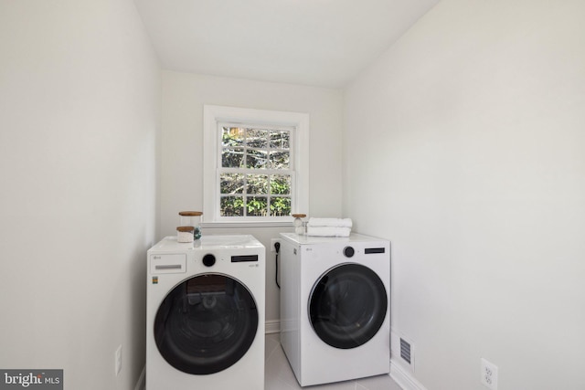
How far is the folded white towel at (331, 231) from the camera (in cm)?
234.0
